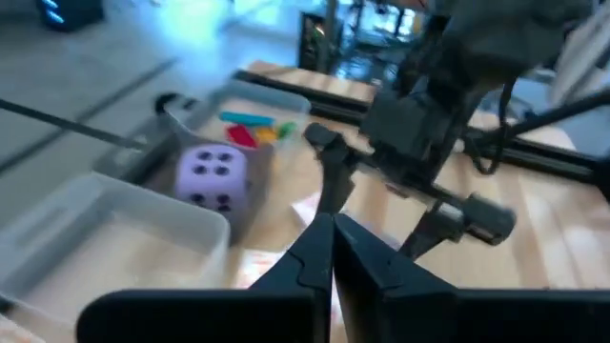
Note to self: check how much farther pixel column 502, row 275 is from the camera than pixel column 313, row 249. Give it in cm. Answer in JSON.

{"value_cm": 32.0}

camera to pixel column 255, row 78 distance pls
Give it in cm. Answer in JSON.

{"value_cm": 68.4}

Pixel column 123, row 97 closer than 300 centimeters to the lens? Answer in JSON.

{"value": true}

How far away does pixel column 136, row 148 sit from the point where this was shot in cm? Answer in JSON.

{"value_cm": 42.8}

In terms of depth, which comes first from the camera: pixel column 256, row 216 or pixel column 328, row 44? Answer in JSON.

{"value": "pixel column 256, row 216"}

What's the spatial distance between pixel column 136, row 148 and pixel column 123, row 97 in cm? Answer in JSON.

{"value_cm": 204.7}

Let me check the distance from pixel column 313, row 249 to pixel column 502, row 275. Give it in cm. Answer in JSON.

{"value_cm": 42.3}

